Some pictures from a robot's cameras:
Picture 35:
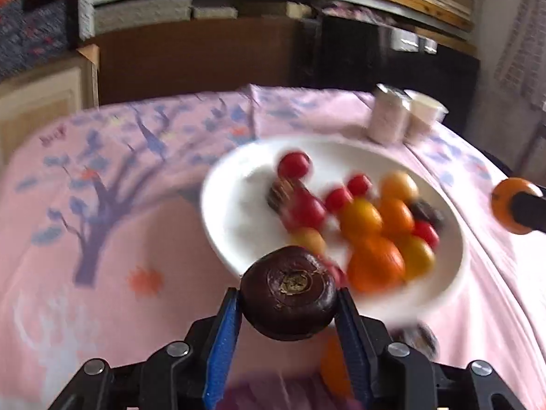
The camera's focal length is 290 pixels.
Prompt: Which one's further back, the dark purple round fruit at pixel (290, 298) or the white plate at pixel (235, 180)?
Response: Of the dark purple round fruit at pixel (290, 298) and the white plate at pixel (235, 180), the one with the larger depth is the white plate.

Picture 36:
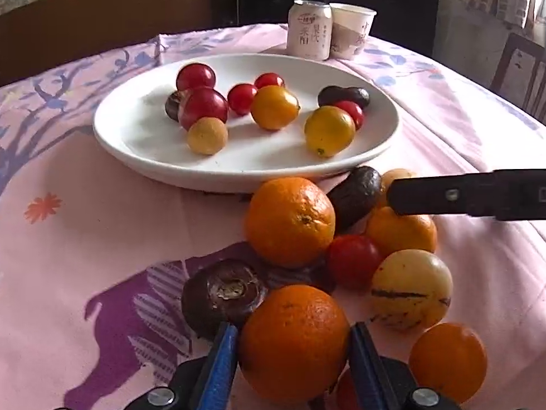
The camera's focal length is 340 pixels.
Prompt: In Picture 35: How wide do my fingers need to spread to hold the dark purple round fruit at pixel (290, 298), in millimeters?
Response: The dark purple round fruit at pixel (290, 298) measures 39 mm across.

